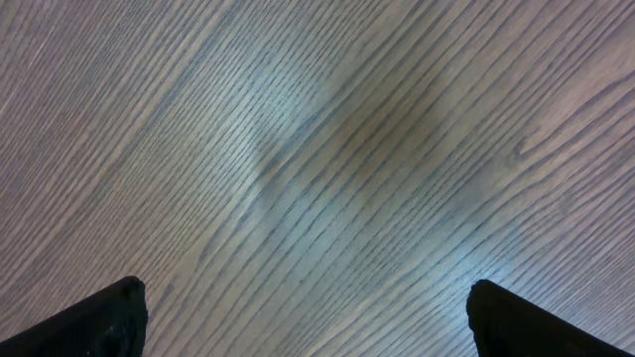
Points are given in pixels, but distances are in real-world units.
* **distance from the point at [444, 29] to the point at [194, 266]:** 24 cm
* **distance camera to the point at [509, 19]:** 20 cm
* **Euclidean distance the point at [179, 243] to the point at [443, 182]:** 20 cm
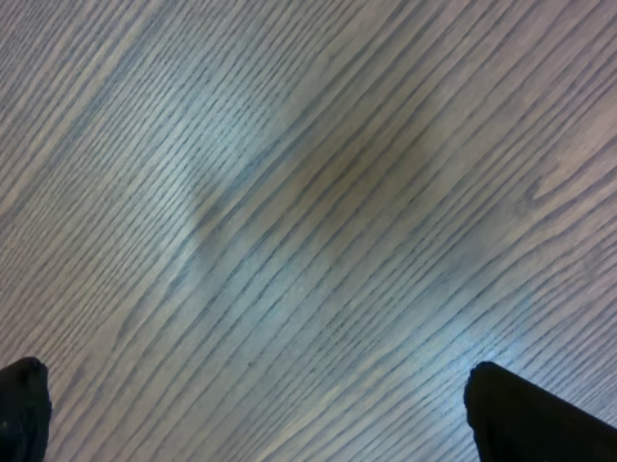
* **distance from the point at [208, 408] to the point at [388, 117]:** 20 cm
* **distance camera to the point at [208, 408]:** 25 cm
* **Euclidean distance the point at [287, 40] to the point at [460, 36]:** 9 cm
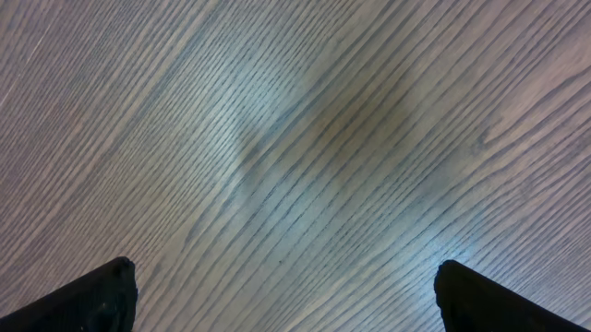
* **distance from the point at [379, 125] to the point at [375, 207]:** 6 cm
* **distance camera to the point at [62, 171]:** 24 cm
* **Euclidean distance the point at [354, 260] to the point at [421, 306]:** 7 cm
